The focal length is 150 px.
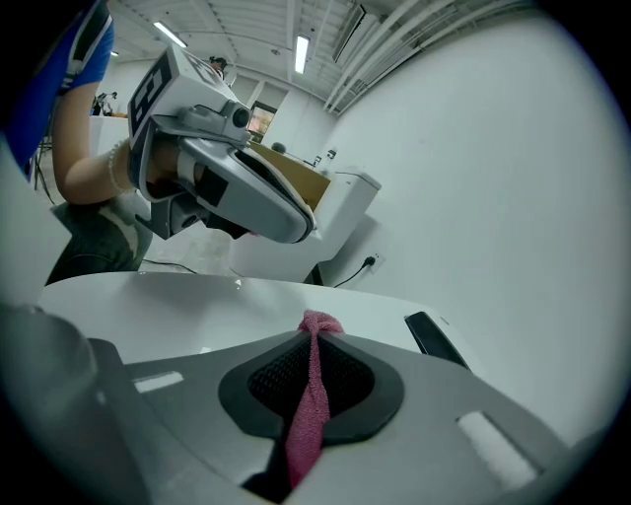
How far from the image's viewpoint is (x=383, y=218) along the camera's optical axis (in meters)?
0.657

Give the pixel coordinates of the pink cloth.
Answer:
(308,415)

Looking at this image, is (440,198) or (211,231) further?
(211,231)

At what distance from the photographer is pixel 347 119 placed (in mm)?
2168

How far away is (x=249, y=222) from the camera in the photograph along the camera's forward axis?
0.090 meters

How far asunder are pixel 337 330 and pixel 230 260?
78.3 cm

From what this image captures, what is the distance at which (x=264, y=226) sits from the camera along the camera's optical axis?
9.3cm

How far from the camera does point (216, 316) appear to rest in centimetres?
10.5

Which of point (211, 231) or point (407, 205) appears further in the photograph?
point (211, 231)

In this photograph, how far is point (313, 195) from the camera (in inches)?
38.03

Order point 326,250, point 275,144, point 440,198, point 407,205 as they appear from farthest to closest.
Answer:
point 275,144
point 326,250
point 407,205
point 440,198

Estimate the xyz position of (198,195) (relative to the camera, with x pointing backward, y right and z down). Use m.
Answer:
(-0.077, -0.075, -0.038)

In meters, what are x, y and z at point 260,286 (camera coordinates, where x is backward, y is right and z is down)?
(-0.154, -0.059, 0.034)

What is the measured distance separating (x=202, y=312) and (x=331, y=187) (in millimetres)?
804

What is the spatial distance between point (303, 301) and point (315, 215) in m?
0.723

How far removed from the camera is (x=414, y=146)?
580 millimetres

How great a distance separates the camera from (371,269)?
2.030ft

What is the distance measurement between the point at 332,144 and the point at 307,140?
1.498 metres
